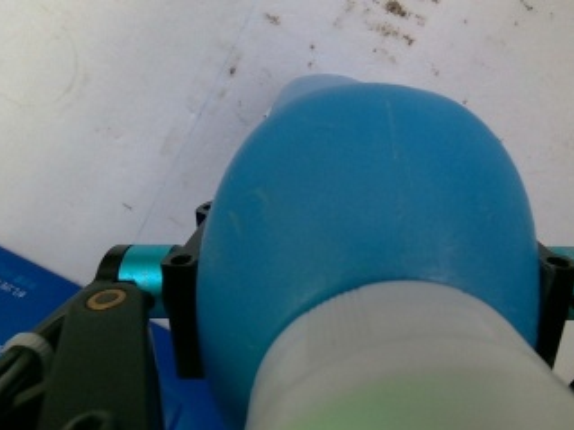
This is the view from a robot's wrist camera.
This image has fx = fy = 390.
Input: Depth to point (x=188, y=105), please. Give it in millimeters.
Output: Around 206 mm.
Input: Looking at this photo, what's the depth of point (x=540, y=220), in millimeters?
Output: Depth: 219 mm.
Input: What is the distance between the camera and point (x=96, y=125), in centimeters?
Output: Approximately 21.1 cm.
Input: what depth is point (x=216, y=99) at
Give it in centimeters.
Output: That's 20.5 cm.
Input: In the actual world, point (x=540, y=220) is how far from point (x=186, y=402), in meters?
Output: The distance is about 0.223 m.
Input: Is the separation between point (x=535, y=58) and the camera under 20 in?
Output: Yes
